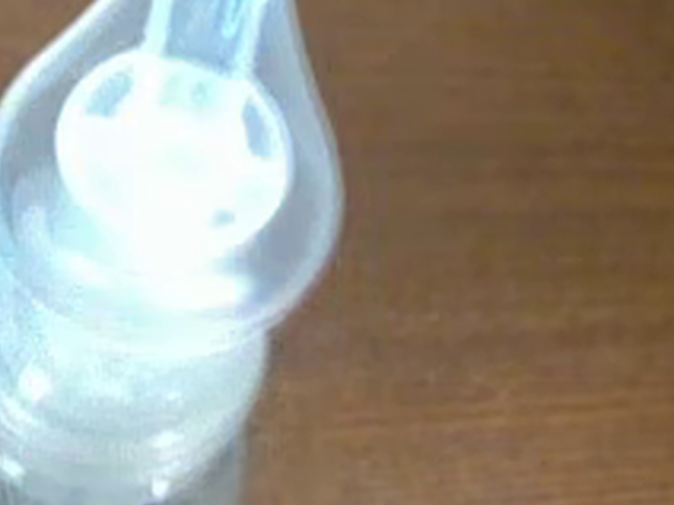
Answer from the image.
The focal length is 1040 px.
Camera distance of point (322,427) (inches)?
About 10.7 in.
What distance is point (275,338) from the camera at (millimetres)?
About 279 mm.
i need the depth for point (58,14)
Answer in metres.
About 0.305 m.
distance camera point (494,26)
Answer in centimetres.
About 35.9 cm.
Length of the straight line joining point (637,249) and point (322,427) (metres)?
About 0.126 m.
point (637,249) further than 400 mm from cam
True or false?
False.
